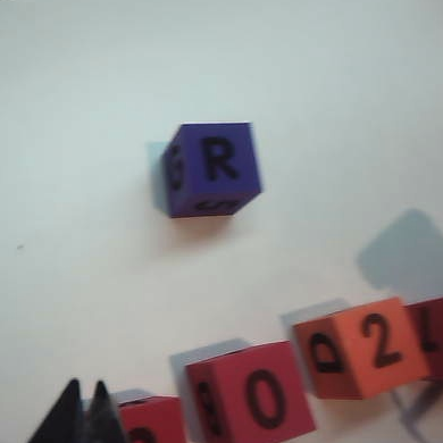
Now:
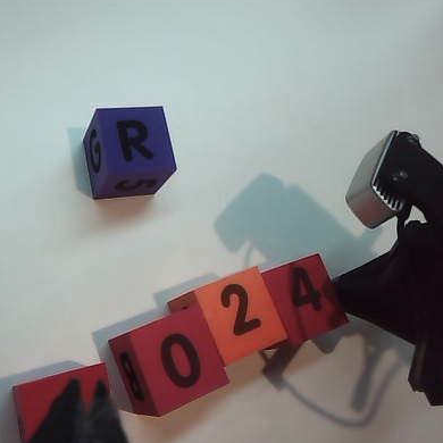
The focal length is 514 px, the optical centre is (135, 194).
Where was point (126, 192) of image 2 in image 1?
[205, 212]
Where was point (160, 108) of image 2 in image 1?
[249, 124]
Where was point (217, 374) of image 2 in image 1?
[305, 417]
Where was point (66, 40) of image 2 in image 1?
[146, 50]
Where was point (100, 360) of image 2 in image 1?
[174, 387]
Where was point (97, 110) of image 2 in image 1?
[181, 126]
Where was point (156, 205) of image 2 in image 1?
[235, 225]
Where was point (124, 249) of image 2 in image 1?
[201, 272]
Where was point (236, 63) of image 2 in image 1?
[324, 75]
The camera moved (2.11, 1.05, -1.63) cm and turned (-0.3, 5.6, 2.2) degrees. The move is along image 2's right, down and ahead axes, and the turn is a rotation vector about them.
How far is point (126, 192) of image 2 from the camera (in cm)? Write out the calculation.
In image 1: (205, 212)
Lens distortion: small
Corrected for the turn = (205, 212) rotated by (0.3, -5.6, -2.2) degrees = (155, 207)
Shift in x = 155 - 126 = 29 px
Pixels from centre = 155 - 135 = 20 px
Depth = (focal length * move right - pixels from centre * move ahead) / shift = (514 * 2.11 - 20 * (-1.63)) / 29 = (1084.54 - (-32.6)) / 29 = 1117.14 / 29 = 38.5 cm
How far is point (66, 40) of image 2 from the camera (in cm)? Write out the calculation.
In image 1: (146, 50)
Lens distortion: small
Corrected for the turn = (146, 50) rotated by (0.3, -5.6, -2.2) degrees = (90, 47)
Shift in x = 90 - 66 = 24 px
Pixels from centre = 90 - 135 = -45 px
Depth = (focal length * move right - pixels from centre * move ahead) / shift = (514 * 2.11 - (-45) * (-1.63)) / 24 = (1084.54 - 73.35) / 24 = 1011.19 / 24 = 42.1 cm
